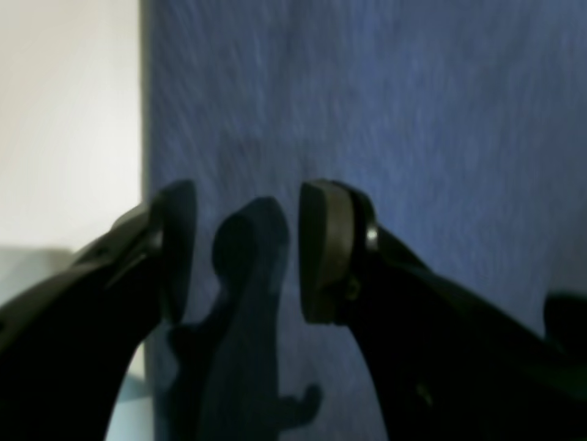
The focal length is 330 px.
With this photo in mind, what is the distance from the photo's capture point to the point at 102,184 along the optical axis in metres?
0.124

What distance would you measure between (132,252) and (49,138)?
73 mm

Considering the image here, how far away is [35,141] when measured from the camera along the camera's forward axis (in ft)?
0.370

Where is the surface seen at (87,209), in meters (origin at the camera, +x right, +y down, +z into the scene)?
(-0.079, -0.004, 0.121)

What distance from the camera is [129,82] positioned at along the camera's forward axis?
13.0 centimetres

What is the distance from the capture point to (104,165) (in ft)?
0.408

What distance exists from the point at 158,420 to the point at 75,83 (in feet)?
0.435

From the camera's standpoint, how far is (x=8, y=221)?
10.8 centimetres

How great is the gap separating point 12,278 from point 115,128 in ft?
0.219

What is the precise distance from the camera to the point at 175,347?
12.0cm

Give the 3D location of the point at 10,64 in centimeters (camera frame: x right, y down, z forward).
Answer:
(-10.2, -5.6, 11.0)

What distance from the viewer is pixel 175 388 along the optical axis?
120 millimetres

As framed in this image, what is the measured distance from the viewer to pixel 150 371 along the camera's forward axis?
0.383ft

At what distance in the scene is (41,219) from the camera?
0.370 feet

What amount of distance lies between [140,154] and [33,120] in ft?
0.127

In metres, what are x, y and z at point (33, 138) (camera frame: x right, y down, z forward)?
(-0.095, -0.030, 0.113)
